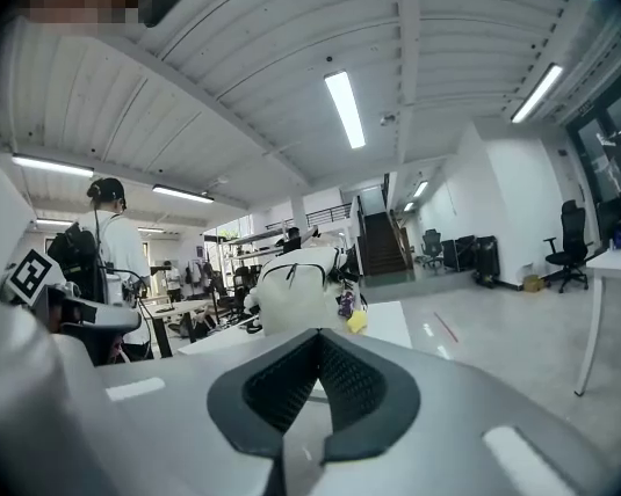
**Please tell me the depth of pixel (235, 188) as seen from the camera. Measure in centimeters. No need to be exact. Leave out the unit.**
352

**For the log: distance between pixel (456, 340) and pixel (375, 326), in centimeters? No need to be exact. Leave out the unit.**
157

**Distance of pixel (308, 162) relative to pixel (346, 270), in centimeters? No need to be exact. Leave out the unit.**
303

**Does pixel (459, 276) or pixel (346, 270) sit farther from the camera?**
pixel (459, 276)

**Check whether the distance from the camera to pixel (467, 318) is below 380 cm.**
Yep

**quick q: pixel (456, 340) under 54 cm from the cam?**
Nope

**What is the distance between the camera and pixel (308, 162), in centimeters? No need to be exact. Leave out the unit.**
311

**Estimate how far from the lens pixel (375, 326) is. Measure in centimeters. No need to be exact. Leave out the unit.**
56

